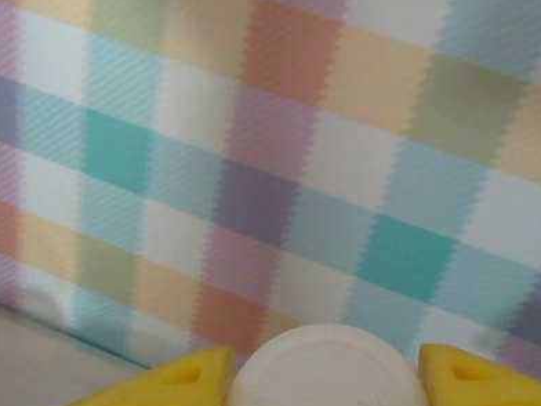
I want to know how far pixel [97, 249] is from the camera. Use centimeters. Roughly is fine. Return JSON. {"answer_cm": 72}
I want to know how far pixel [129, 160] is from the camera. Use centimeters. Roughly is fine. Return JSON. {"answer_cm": 64}
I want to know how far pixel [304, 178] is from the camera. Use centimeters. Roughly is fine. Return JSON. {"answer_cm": 57}
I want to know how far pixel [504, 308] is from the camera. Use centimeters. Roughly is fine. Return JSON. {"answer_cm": 56}
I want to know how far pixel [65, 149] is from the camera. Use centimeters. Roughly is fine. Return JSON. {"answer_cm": 67}
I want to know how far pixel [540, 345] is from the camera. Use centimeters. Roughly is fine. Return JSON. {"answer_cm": 57}
